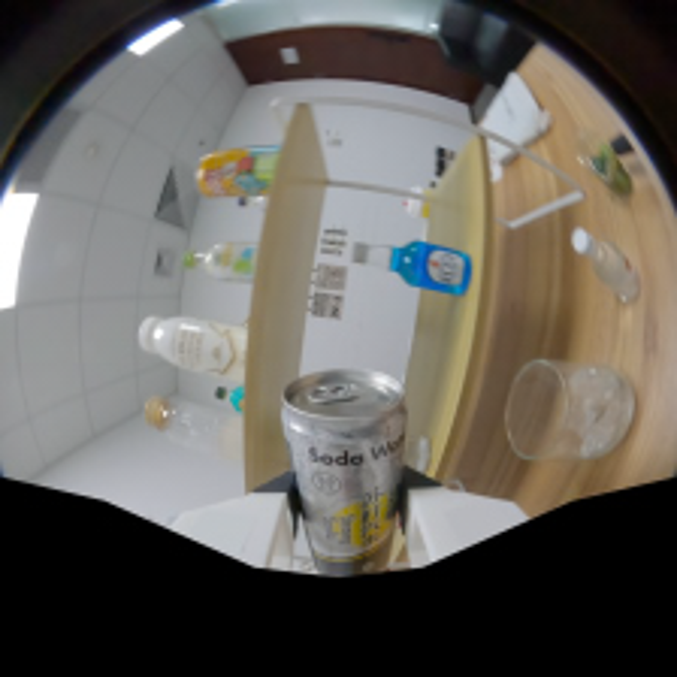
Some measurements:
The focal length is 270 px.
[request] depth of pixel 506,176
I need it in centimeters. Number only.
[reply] 34.5
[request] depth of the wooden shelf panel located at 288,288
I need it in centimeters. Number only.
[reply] 25.3
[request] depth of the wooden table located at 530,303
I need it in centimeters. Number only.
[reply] 30.2
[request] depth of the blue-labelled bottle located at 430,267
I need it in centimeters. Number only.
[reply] 19.3
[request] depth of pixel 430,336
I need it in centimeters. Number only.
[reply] 29.1
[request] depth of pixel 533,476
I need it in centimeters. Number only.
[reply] 22.0
